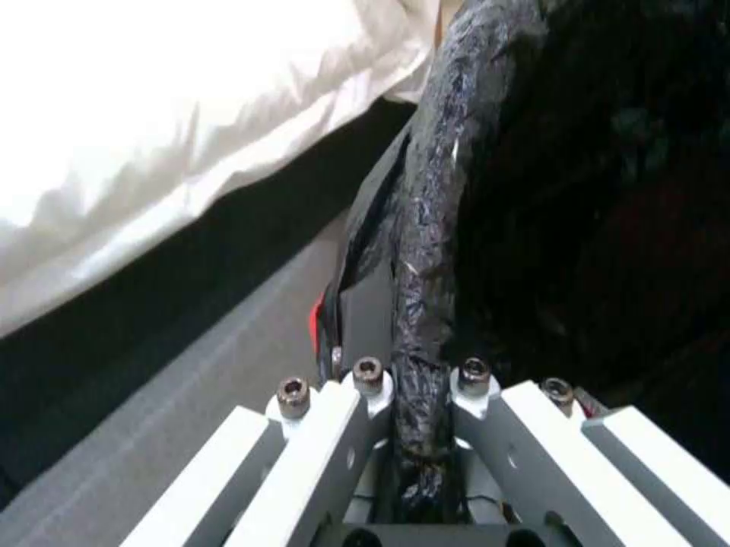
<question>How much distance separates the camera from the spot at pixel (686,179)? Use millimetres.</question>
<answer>175 millimetres.</answer>
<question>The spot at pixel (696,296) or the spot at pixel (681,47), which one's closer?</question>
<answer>The spot at pixel (681,47).</answer>
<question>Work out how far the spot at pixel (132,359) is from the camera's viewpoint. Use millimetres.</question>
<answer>349 millimetres.</answer>
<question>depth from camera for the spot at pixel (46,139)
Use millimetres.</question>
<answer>225 millimetres.</answer>
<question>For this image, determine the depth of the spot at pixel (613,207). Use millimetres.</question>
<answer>191 millimetres.</answer>
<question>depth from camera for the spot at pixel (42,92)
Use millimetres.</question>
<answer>225 millimetres.</answer>
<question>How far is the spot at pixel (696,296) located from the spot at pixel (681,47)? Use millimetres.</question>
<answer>106 millimetres.</answer>
